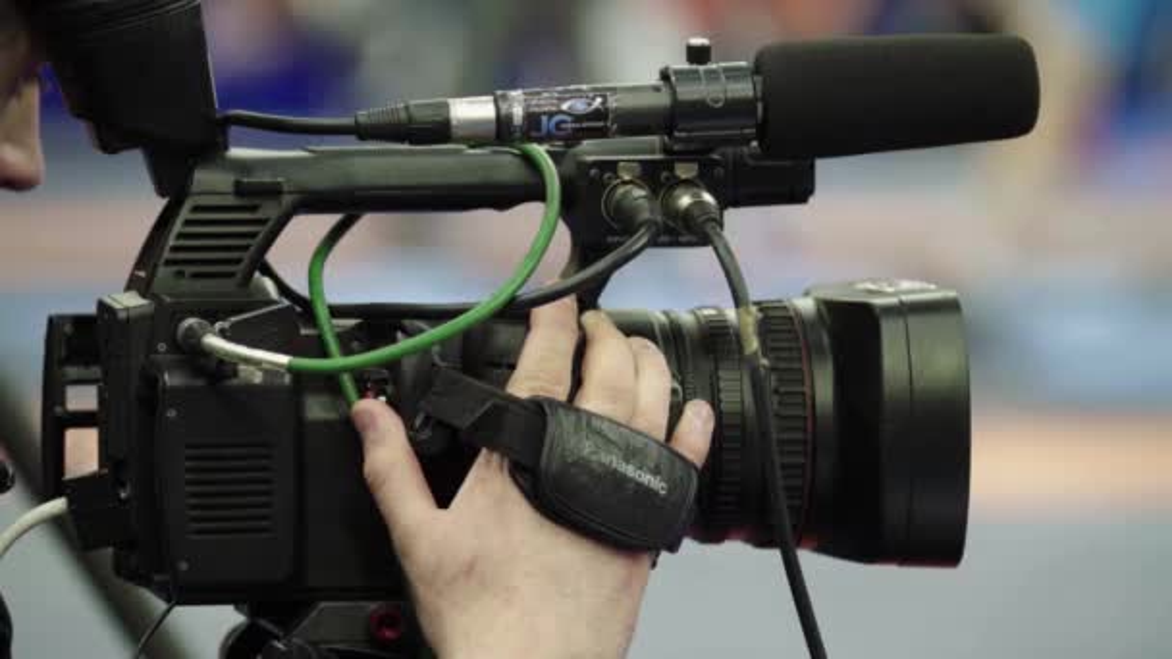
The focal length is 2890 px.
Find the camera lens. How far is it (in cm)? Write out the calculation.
Location: (835, 419)
Edge pixels: (612, 315), (966, 488)
Size in the image = √((966 - 612)² + (488 - 315)²) = 394 px
Actual size ≈ 15.5 cm
Depth = focal length · actual size / size in the image = 2890 · 15.5 / 394 = 113.7 cm
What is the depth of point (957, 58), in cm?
108.5
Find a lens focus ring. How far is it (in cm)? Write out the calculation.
Location: (789, 403)
Edge pixels: (779, 303), (800, 536)
Size in the image = √((800 - 779)² + (536 - 303)²) = 234 px
Actual size ≈ 9.2 cm
Depth = focal length · actual size / size in the image = 2890 · 9.2 / 234 = 113.6 cm
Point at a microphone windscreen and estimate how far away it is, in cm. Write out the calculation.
Location: (893, 93)
Edge pixels: (764, 103), (1038, 83)
Size in the image = √((1038 - 764)² + (103 - 83)²) = 275 px
Actual size ≈ 10.2 cm
Depth = focal length · actual size / size in the image = 2890 · 10.2 / 275 = 107.2 cm
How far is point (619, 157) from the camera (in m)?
1.112
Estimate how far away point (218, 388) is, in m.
1.058
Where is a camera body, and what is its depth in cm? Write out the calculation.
Location: (282, 432)
Edge pixels: (74, 509), (745, 147)
Size in the image = √((745 - 74)² + (509 - 147)²) = 762 px
Actual size ≈ 28.3 cm
Depth = focal length · actual size / size in the image = 2890 · 28.3 / 762 = 107.3 cm
